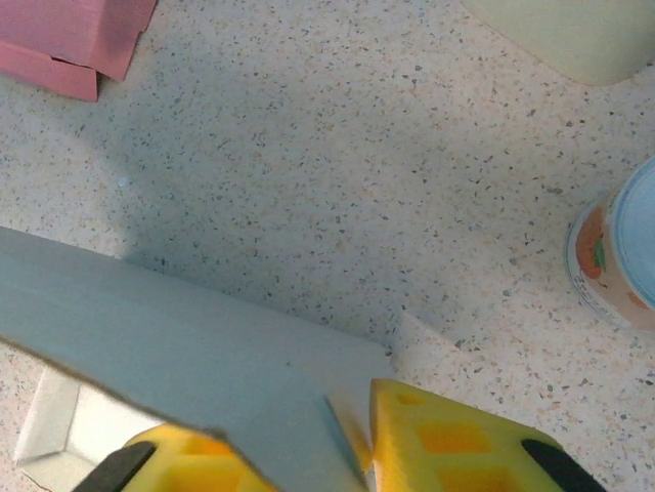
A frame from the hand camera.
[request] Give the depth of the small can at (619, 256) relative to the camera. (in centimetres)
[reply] Somewhere near 14.9 cm.
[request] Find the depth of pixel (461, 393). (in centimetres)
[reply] Estimated at 21.0 cm.
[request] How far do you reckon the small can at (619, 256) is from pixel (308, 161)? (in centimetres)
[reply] Estimated: 17.2 cm.
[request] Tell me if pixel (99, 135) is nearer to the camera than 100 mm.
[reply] no
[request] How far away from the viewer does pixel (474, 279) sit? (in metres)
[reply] About 0.218 m.
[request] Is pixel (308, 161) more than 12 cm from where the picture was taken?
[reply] yes
